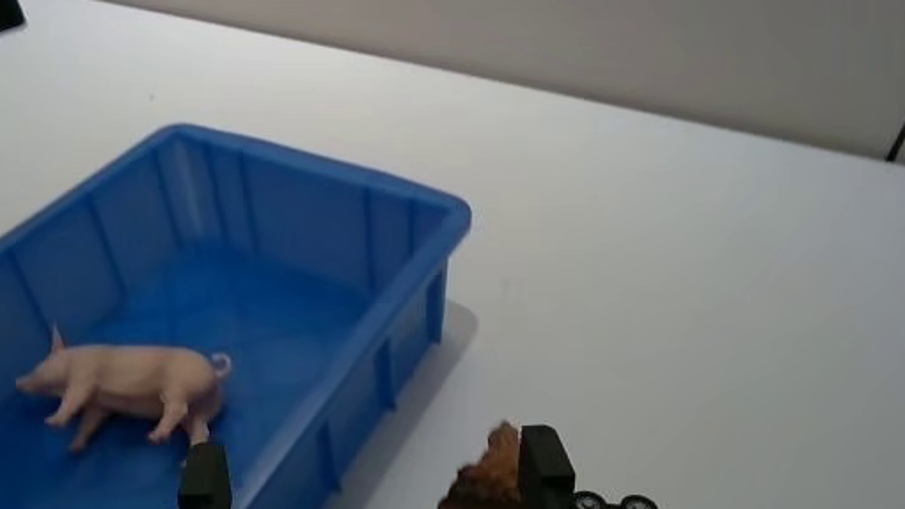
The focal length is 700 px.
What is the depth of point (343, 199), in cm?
34.1
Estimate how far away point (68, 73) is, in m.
0.593
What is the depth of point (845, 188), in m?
0.424
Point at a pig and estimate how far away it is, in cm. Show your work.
Location: (169, 385)
Edges: (16, 381), (218, 413)
Apparent size = √((218 − 16)² + (413 − 381)²) = 205 px
Real size ≈ 9.1 cm
Distance from the camera = focal length × real size ÷ apparent size = 700 × 9.1 ÷ 205 = 31.1 cm
